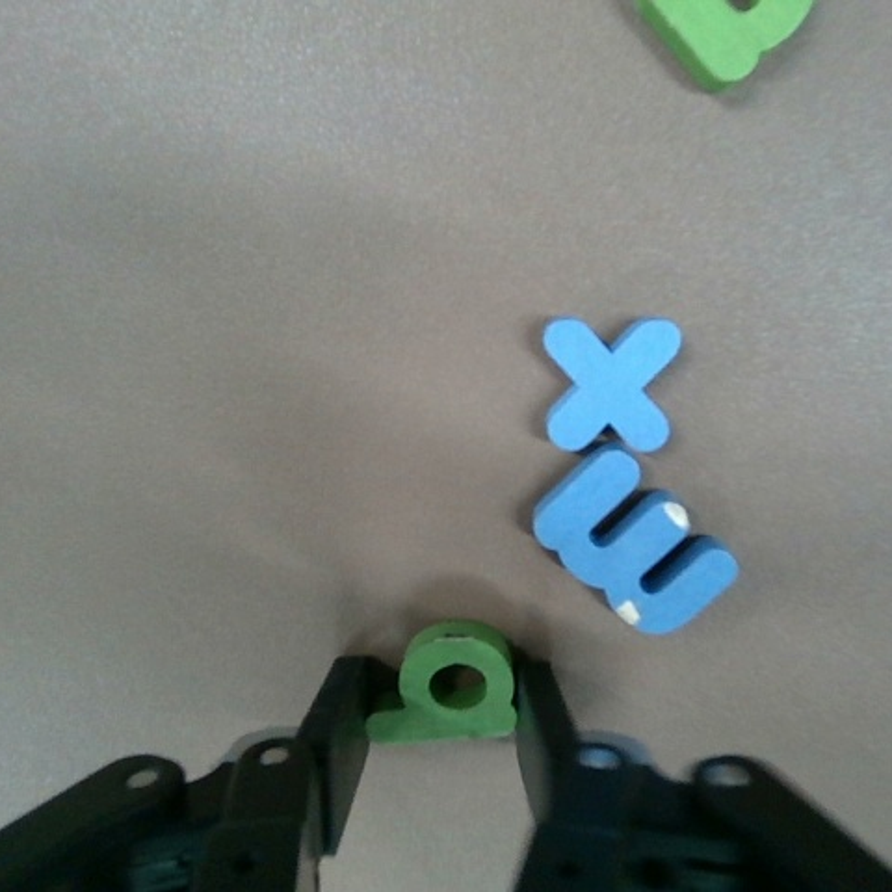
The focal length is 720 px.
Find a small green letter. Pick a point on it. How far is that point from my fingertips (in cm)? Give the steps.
Where the fingertips would meet: at (444, 726), depth ≈ 16.4 cm
Small green letter: at (439, 707), depth ≈ 14.9 cm
Forward = object depth - fingertip depth = 14.9 - 16.4 = -1.5 cm
Right of the fingertips ≈ 0.0 cm
Down from the fingertips ≈ -1.0 cm
Distance = √(forward² + right² + down²) = √((-1.5)² + 0.0² + (-1.0)²) = 1.8 cm
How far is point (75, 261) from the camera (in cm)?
13.7
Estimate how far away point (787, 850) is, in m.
0.094
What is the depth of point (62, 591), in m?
0.154
